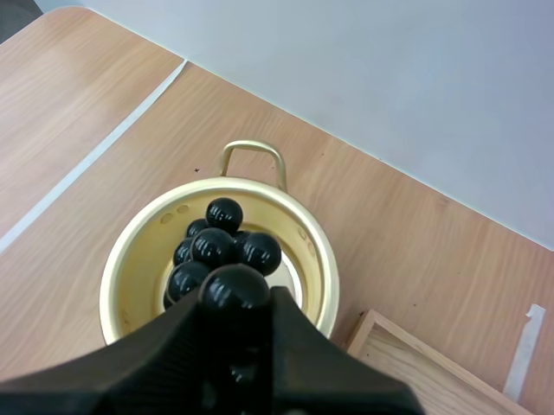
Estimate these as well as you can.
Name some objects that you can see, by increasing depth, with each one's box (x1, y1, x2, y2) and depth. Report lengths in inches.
gold metal pot: [100, 141, 339, 344], 10.0 in
wooden tray: [347, 310, 531, 415], 10.3 in

